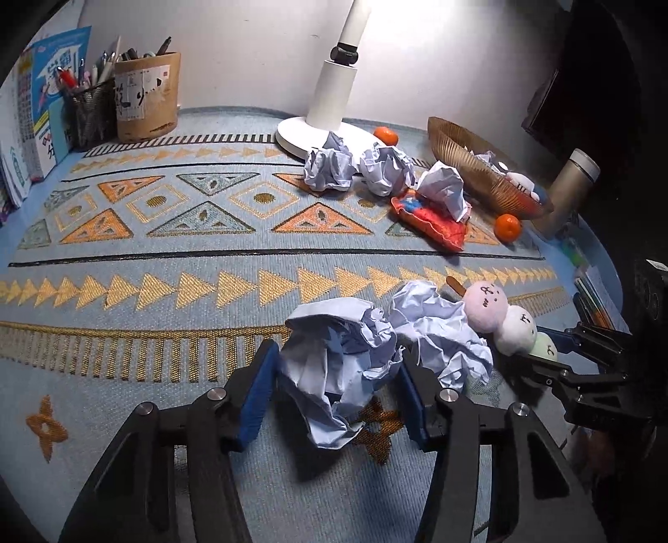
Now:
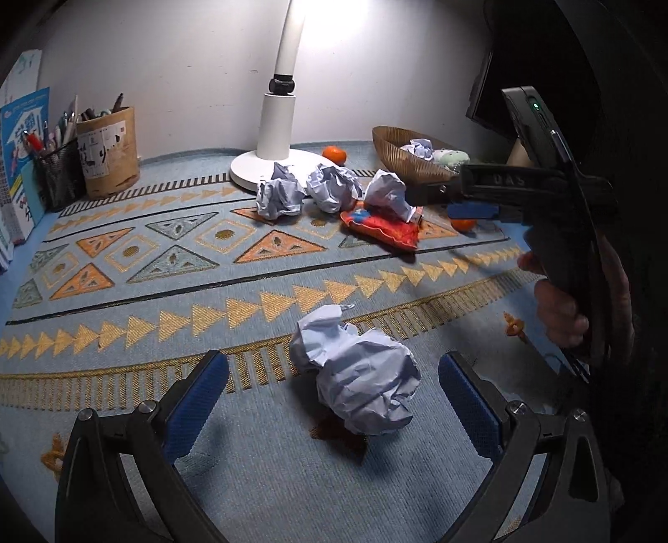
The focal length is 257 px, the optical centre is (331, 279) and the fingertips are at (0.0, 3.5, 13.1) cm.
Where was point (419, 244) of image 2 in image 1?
[464, 247]
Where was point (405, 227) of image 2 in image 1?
[454, 226]
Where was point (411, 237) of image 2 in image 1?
[459, 238]
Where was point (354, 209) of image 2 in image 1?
[404, 197]
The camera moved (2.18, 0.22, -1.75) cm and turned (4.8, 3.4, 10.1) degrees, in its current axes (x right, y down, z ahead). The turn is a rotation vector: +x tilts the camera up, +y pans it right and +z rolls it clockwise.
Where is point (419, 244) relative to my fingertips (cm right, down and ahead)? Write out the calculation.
In image 1: (464, 247)
Lens distortion: too large to triangulate
Depth by eye: about 28.4 cm
Right of the camera: about 10.2 cm
Down from the camera: about -4.0 cm
Offset = (right, down, depth) - fingertips = (10.2, -4.0, 28.4) - (0.0, 3.5, 13.1) = (10.2, -7.5, 15.3) cm
Between the fingers? no
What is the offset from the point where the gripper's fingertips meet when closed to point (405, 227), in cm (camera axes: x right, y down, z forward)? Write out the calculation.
In image 1: (454, 226)
Lens distortion: too large to triangulate
Depth by eye: about 26.5 cm
Right of the camera: about 8.0 cm
Down from the camera: about -5.6 cm
Offset = (right, down, depth) - fingertips = (8.0, -5.6, 26.5) - (0.0, 3.5, 13.1) = (8.0, -9.1, 13.4) cm
Between the fingers? no
